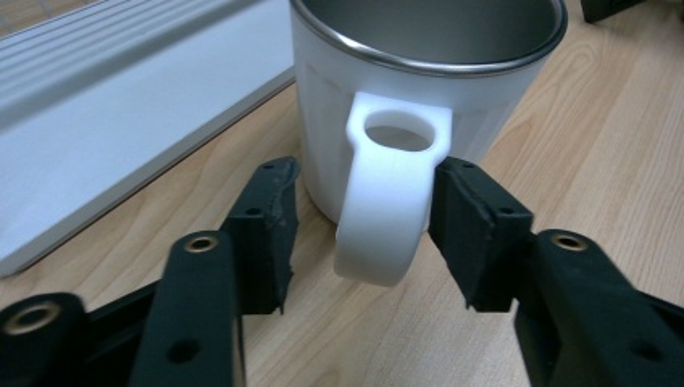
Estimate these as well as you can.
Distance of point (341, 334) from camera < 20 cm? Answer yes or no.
yes
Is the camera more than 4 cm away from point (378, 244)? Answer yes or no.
yes
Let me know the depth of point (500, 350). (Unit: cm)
14.7 cm
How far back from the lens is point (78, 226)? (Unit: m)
0.162 m
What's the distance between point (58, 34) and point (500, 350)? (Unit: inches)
12.2 in
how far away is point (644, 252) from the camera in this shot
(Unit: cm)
17.8 cm
